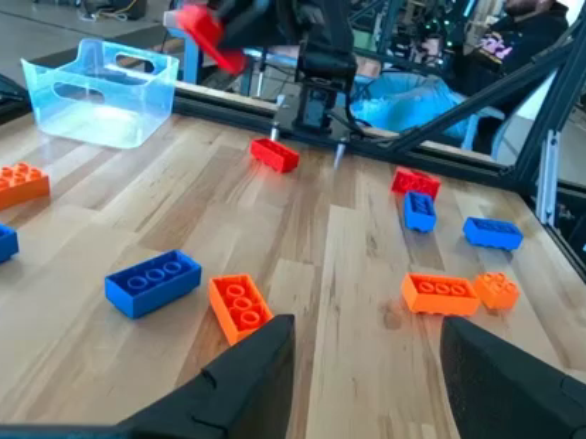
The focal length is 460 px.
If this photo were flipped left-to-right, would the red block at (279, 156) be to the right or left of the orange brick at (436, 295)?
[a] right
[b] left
a
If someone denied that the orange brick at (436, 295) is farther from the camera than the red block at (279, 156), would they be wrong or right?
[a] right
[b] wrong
a
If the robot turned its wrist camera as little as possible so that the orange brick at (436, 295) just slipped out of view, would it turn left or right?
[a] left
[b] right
a
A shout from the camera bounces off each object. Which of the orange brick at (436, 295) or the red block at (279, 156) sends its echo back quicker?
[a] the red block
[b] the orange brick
b
